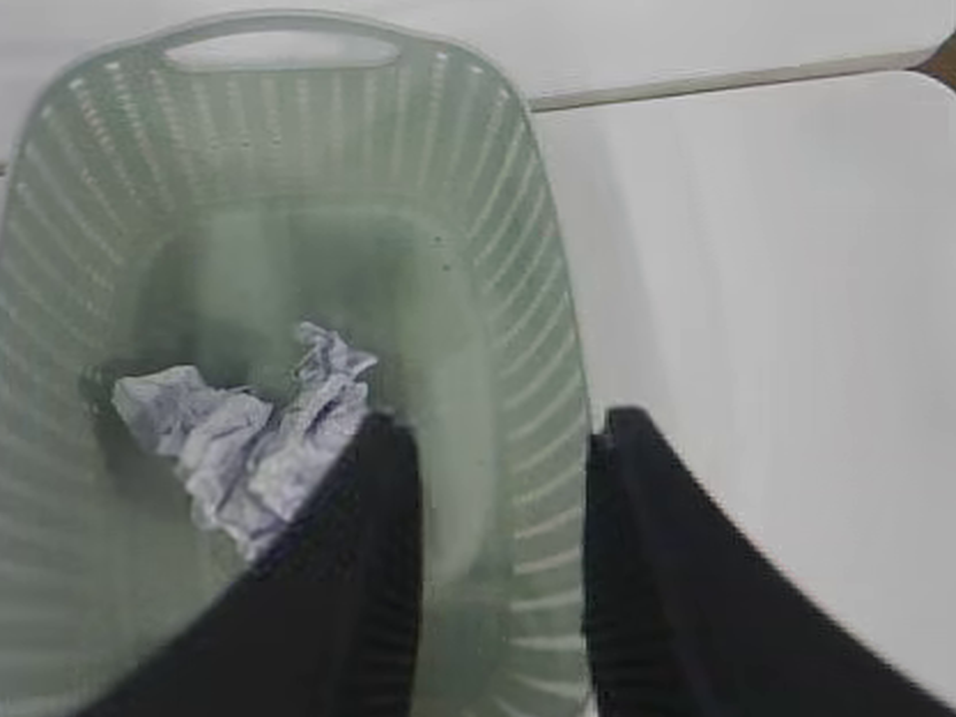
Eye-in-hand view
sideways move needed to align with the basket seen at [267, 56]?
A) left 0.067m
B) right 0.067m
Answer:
A
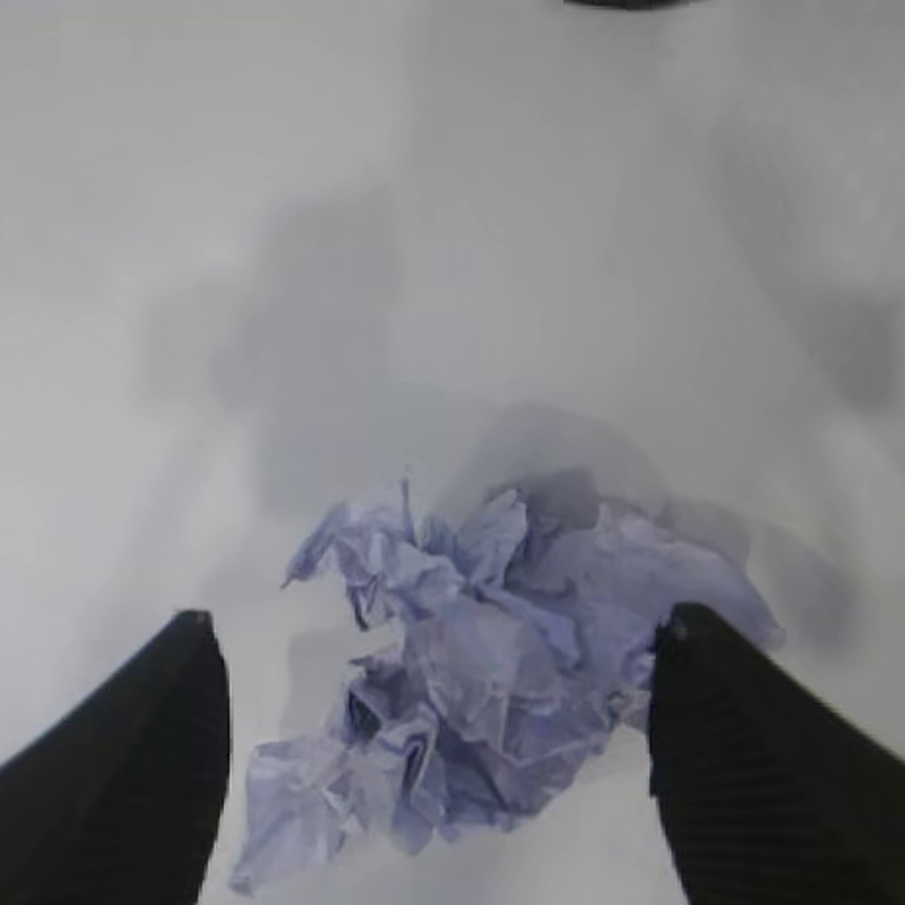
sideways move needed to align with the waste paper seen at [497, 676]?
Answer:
Right 0.011m
